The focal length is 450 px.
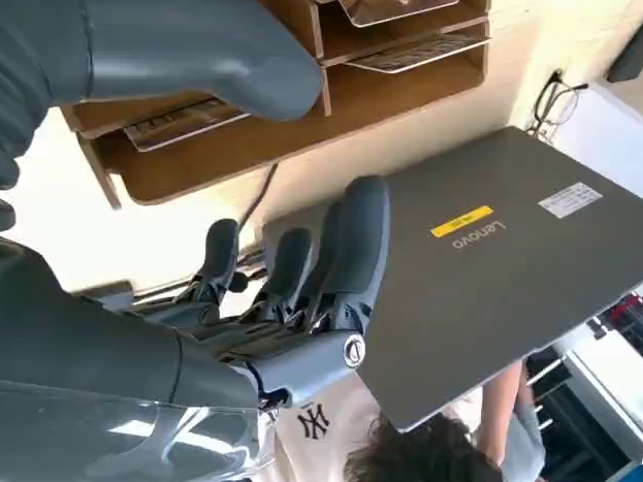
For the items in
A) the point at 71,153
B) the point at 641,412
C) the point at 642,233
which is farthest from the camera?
the point at 641,412

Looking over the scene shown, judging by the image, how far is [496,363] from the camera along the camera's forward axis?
345 millimetres

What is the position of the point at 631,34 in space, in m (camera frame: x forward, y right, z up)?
(0.567, 0.397, 0.265)

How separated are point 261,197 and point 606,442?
5862 millimetres

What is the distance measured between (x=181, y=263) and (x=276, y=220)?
0.11 meters

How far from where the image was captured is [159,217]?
1.340 feet

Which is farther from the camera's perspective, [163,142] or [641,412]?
[641,412]

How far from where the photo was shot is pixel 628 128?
56.7 cm

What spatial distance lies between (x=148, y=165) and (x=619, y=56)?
0.66 meters

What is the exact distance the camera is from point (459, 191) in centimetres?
49.5

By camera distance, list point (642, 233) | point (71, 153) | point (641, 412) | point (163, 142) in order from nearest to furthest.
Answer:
point (163, 142)
point (71, 153)
point (642, 233)
point (641, 412)

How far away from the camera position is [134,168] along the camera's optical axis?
190mm

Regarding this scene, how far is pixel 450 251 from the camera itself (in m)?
0.43

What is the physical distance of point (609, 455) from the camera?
478.4 cm

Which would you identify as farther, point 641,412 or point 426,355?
point 641,412

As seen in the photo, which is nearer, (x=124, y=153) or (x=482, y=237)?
(x=124, y=153)

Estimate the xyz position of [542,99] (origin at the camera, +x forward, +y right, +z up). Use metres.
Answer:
(0.576, 0.286, 0.184)

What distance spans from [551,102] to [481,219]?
0.789ft

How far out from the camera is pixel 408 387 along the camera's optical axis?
33.6 centimetres

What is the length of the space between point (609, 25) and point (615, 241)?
28.2 cm

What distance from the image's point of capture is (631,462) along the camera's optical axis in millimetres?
4741

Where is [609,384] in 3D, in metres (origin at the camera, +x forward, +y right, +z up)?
(4.873, 3.172, -1.583)

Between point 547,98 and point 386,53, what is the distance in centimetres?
46.9
